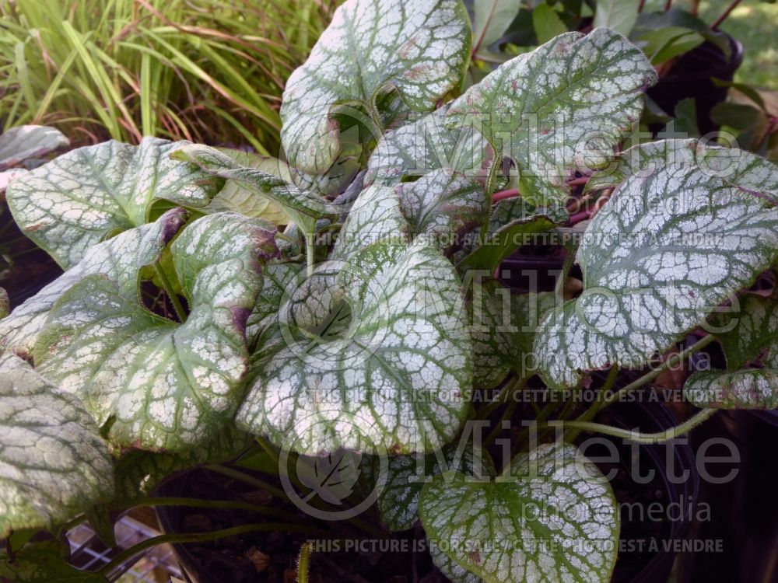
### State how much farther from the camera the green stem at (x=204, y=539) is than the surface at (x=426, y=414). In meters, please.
0.127 metres.

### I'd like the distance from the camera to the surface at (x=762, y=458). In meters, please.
0.797 metres.

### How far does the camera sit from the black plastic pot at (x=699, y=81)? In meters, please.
1.185 metres.

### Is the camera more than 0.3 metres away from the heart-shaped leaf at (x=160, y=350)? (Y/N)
Y.

